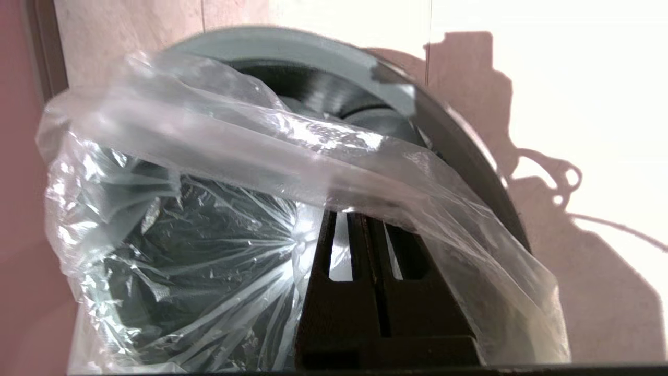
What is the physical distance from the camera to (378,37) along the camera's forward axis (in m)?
0.39

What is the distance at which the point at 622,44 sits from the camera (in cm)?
31.5

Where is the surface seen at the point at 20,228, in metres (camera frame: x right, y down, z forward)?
(-0.508, 0.062, 0.541)

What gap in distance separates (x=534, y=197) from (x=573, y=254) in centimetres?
7.4

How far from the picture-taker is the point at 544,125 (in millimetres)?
351

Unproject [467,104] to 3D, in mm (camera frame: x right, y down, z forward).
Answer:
(147, -94, 372)

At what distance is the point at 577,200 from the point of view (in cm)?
35.3

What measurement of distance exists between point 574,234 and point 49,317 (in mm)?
819

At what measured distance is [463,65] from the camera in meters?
0.36

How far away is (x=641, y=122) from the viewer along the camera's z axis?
32.1cm

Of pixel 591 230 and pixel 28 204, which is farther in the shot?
pixel 28 204

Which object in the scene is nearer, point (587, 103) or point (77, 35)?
point (587, 103)

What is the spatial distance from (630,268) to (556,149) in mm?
147

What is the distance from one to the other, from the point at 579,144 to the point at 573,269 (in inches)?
5.46

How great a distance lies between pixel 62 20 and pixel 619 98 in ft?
2.61

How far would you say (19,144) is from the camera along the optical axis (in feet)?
1.74

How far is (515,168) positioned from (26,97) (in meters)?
0.72

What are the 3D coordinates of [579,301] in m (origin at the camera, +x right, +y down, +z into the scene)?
(0.274, 0.125, 0.374)

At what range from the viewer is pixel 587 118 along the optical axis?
33.5 centimetres

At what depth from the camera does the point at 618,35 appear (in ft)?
1.03

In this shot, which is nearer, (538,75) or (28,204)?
(538,75)
